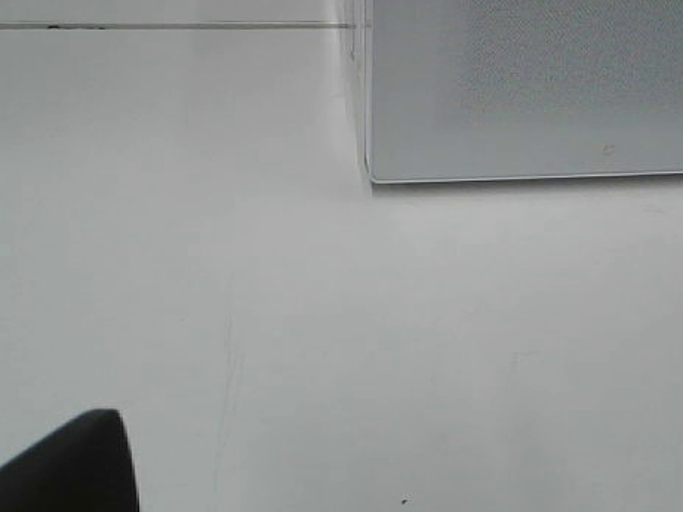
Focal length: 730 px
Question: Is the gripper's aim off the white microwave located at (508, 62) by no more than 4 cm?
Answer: no

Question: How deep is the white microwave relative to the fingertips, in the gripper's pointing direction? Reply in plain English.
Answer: In the gripper's forward direction, the gap from the tips to the white microwave measures 38.9 cm.

